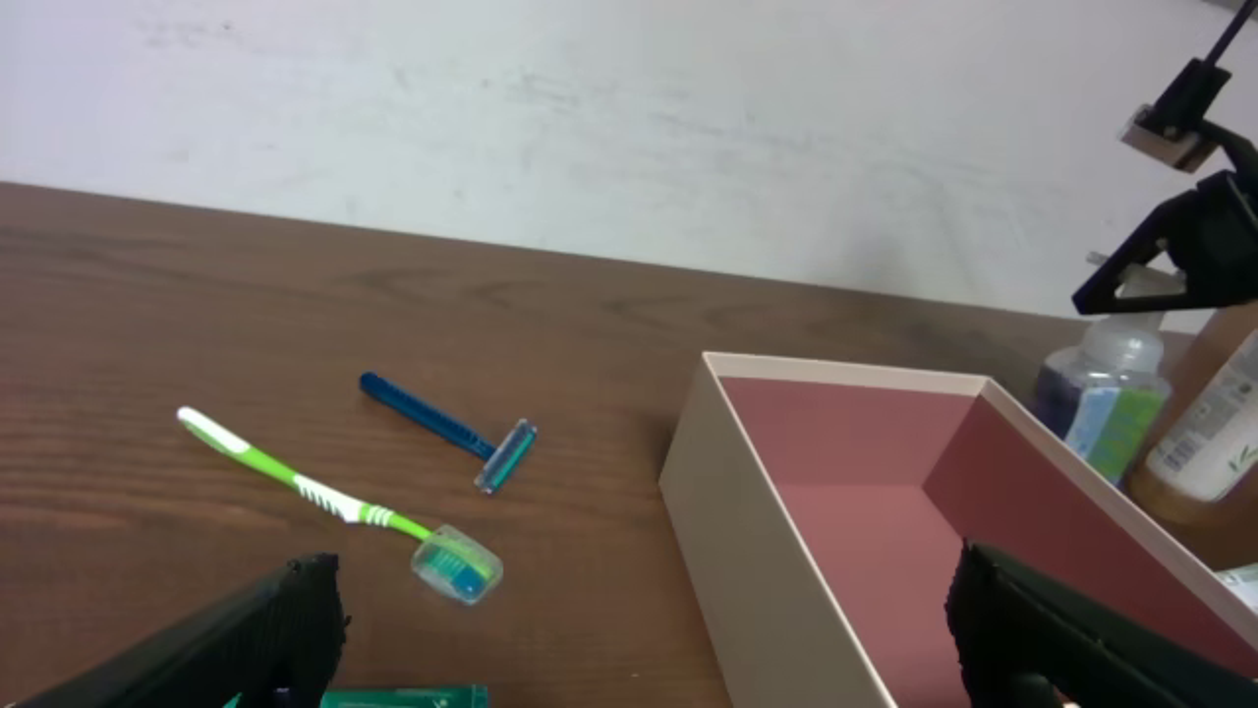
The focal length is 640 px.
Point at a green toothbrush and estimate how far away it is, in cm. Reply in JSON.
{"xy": [457, 563], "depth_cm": 28.8}
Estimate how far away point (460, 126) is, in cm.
54.2
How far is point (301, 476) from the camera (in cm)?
31.1
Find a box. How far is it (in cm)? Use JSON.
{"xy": [846, 465], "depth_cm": 40.9}
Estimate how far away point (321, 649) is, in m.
0.089
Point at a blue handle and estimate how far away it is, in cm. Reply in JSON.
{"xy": [374, 384], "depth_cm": 38.1}
